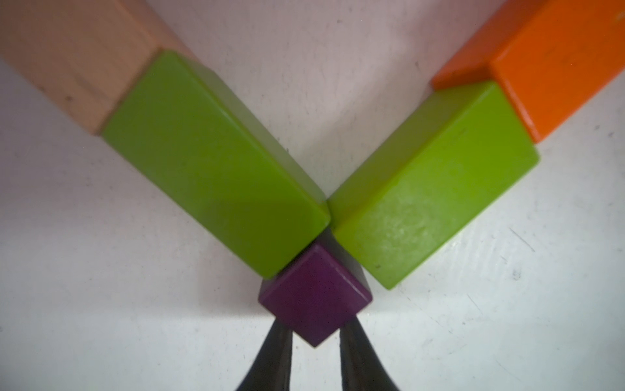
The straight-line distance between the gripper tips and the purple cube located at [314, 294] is 26 mm.
